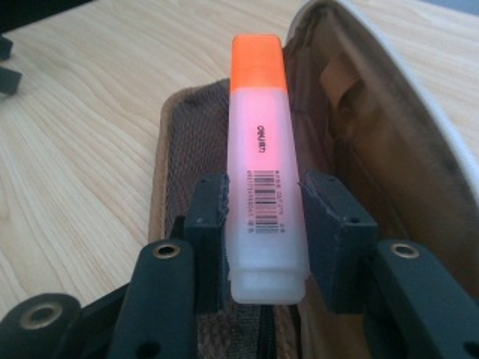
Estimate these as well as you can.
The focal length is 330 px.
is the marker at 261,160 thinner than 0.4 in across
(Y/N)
N

